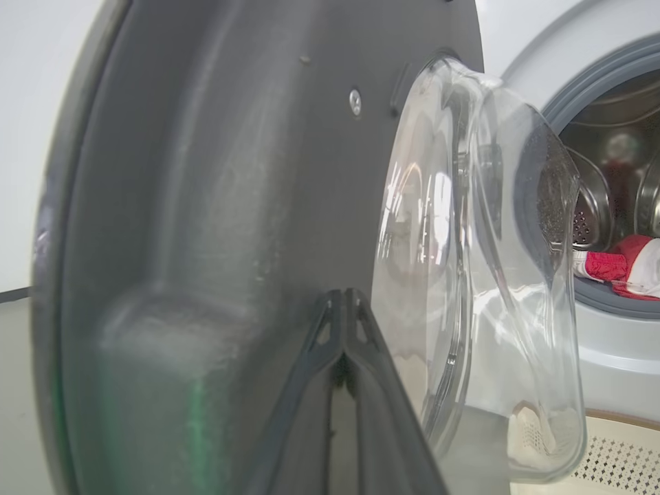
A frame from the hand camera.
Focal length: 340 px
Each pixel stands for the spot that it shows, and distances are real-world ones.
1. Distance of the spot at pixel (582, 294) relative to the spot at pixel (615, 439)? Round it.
Approx. 25 cm.
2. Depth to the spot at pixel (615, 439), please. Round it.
Approx. 46 cm.
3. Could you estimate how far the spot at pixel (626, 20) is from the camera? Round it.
Approx. 33 cm.
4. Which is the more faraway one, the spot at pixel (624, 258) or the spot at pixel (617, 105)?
The spot at pixel (617, 105).
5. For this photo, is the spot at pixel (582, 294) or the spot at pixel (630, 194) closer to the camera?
The spot at pixel (582, 294).
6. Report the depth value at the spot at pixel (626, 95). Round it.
Approx. 58 cm.
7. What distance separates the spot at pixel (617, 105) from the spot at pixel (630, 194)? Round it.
Approx. 19 cm.
